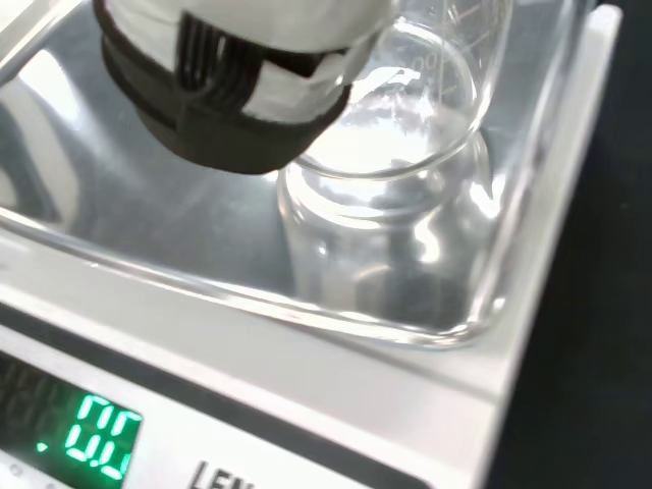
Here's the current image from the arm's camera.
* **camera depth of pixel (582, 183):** 9.4 in
